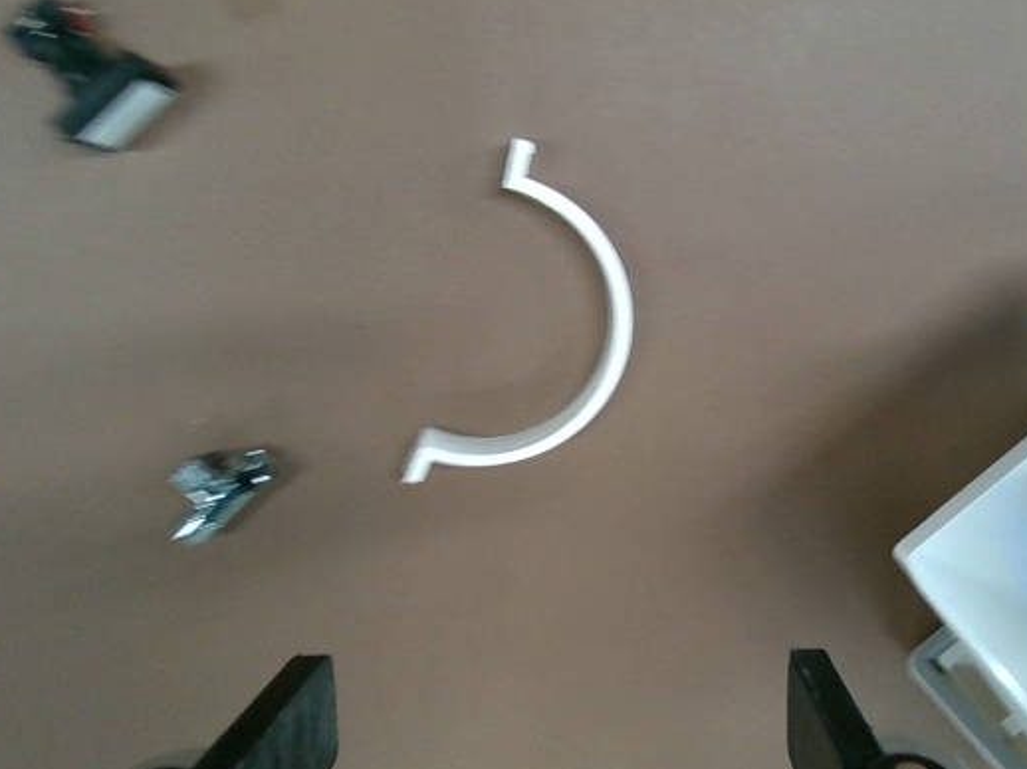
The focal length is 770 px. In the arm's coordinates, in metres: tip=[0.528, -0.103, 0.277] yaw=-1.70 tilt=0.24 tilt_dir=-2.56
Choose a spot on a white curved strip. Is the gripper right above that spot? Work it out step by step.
White curved strip: at (443, 448)
Going straight down, the gripper lands at: (516, 357)
Error right in the image ≈ -0.043 m
Error up in the image ≈ -0.046 m
Image right, in the arm's axes = (cos(yaw), sin(yaw)) = (cos(-1.70), sin(-1.70)) = (-0.129, -0.992)
Image up, in the arm's axes = (-sin(yaw), cos(yaw)) = (0.992, -0.129)
Move = error right * image right + error up * image up = -0.043 * (-0.129, -0.992) + (-0.046) * (0.992, -0.129) = (-0.040, 0.049) m
New position = tip + move = (0.528, -0.103) + (-0.040, 0.049) = (0.488, -0.054) m
Length of the move = sqrt((-0.040)^2 + 0.049^2) = 0.063 m
Lined up (within 0.02 m)? 0.063 >= 0.02, so no
